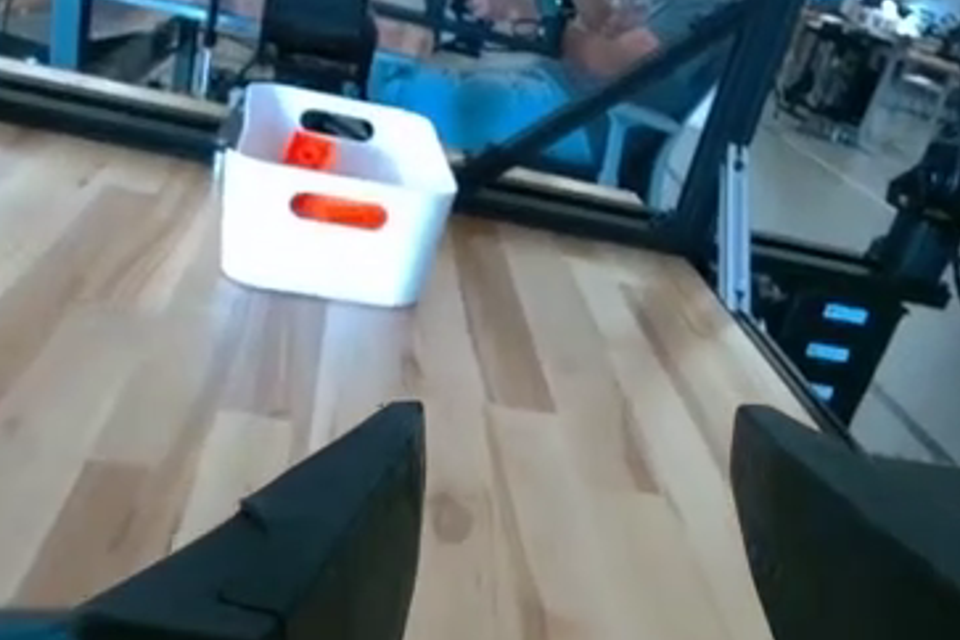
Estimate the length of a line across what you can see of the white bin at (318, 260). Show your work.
Actual span: about 13.5 cm
Opposite edges: (219, 175), (444, 223)
Span in pixels = sqrt((444 - 219)^2 + (223 - 175)^2) = 230 px
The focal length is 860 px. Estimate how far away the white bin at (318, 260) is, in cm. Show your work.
Depth = focal length * actual span / span in pixels = 860 * 13.5 / 230 = 50.5 cm
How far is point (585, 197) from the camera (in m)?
0.828
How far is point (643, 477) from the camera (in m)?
0.452
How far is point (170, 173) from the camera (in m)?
0.667
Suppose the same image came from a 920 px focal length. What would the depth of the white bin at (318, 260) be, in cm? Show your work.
Depth = focal length * actual span / span in pixels = 920 * 13.5 / 230 = 54.0 cm
